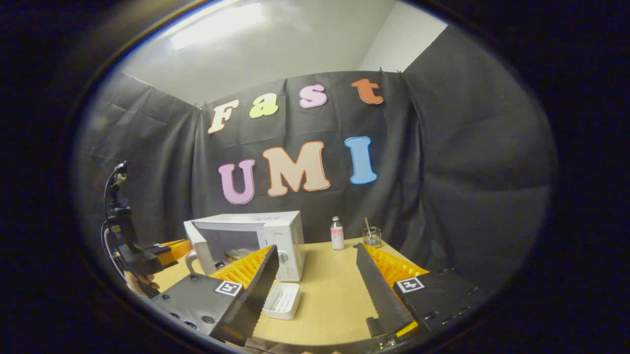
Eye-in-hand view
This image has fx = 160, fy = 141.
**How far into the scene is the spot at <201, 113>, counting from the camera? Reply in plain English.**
About 40.8 inches from the camera.

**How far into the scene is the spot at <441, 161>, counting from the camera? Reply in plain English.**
About 26.5 inches from the camera.

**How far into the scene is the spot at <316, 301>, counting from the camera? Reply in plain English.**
About 12.4 inches from the camera.

